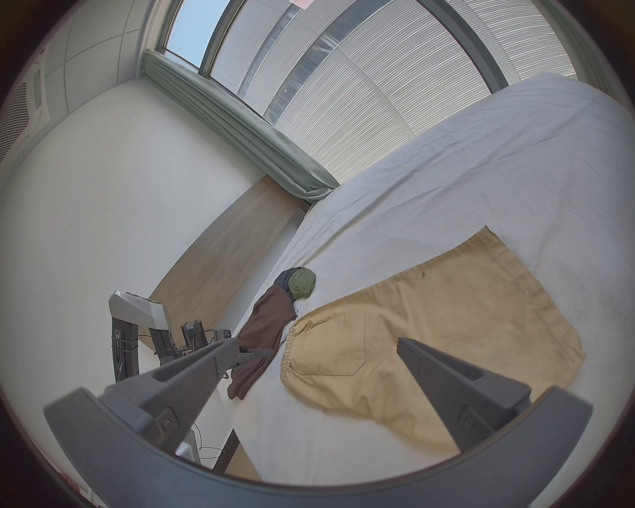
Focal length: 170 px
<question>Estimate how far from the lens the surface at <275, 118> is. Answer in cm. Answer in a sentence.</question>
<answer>The surface at <275, 118> appears at a camera distance of 109.1 centimeters.</answer>
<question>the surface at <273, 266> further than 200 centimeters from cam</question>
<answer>no</answer>
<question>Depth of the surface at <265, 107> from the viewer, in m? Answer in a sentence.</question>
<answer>The surface at <265, 107> is at a depth of 1.044 meters.</answer>
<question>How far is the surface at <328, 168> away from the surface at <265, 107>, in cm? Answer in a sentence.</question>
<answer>The distance separating the surface at <328, 168> and the surface at <265, 107> is roughly 71.3 centimeters.</answer>
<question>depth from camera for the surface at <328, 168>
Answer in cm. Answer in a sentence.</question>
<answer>From the lens, the surface at <328, 168> is about 129.2 centimeters away.</answer>
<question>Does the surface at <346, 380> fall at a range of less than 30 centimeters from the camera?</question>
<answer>yes</answer>
